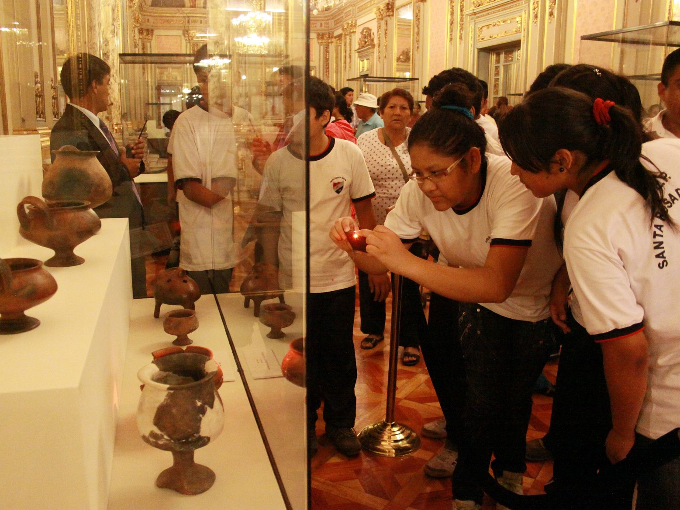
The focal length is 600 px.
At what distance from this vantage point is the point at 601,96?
1.67 metres

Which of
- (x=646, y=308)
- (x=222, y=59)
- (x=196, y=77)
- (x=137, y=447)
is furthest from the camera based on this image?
(x=196, y=77)

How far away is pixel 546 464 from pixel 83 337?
206 centimetres

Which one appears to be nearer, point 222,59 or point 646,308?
point 646,308

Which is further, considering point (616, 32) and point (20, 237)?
point (616, 32)

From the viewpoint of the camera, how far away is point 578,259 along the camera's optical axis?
1249 millimetres

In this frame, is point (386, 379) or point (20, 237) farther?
point (386, 379)

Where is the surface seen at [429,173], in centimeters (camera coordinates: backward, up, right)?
(-178, 24, 26)

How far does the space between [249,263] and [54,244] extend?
2.13 ft

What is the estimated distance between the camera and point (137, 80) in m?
4.05

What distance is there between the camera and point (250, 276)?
2.11 m

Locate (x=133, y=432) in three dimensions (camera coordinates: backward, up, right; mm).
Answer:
(-1769, -525, -611)

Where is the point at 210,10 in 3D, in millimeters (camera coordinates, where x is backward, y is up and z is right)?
(-2925, 1197, -632)

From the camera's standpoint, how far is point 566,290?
6.33 feet

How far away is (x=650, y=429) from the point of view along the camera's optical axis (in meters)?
1.35

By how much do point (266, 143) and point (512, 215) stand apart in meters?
0.77

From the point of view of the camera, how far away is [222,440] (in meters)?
1.74

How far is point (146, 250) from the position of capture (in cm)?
331

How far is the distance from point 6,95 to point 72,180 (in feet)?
7.55

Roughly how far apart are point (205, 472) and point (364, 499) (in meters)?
0.98

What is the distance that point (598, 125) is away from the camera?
1.37m

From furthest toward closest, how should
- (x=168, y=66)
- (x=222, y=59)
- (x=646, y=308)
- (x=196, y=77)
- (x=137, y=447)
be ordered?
(x=168, y=66)
(x=196, y=77)
(x=222, y=59)
(x=137, y=447)
(x=646, y=308)

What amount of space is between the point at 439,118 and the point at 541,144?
1.45ft
